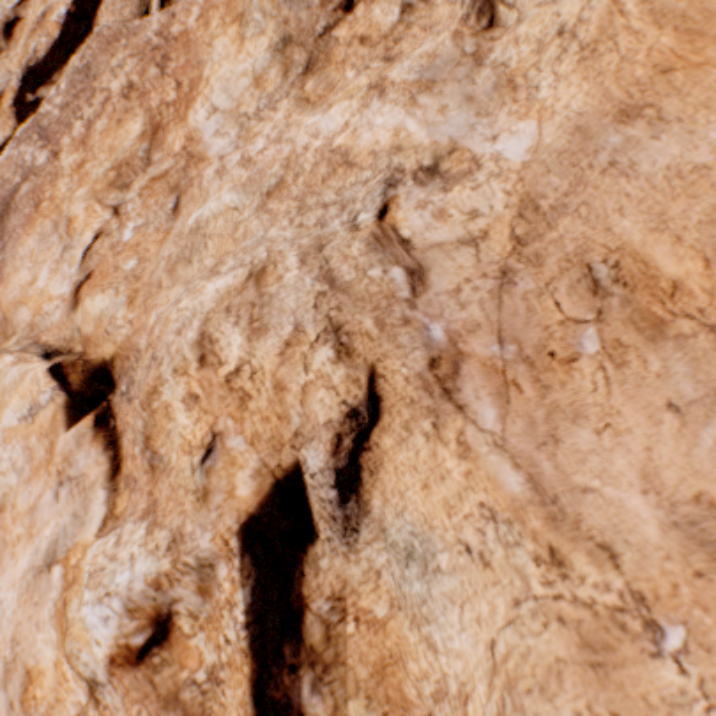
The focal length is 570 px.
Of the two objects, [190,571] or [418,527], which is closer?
[418,527]

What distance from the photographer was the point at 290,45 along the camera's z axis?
2262 cm

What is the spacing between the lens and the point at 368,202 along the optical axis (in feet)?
52.8

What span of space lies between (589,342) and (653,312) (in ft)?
5.15

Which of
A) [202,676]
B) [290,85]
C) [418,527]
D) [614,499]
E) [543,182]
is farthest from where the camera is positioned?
[290,85]

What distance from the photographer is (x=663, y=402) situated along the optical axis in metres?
11.3

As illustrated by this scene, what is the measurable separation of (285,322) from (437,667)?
846cm

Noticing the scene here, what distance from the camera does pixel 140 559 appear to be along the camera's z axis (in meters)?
14.0

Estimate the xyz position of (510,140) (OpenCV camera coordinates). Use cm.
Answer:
(422, -601, 1533)

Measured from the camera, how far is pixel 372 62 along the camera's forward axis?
20.4 meters

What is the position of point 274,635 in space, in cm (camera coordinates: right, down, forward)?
(-182, 618, 1281)

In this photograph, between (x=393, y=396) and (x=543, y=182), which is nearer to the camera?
(x=393, y=396)

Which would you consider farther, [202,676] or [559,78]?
[559,78]

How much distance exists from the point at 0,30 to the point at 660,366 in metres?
47.7

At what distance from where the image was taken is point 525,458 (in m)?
11.2

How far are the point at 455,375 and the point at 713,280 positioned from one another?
5.92 meters

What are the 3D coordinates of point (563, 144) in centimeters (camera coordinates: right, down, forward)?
(531, -552, 1425)

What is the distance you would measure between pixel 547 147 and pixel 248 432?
10565mm

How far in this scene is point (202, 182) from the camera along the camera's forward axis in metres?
22.4

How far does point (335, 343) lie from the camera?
13.7 m

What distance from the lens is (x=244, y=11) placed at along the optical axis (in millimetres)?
24666

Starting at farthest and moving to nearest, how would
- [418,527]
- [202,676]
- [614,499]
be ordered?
[202,676] > [418,527] > [614,499]

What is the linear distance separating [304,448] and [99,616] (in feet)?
20.5
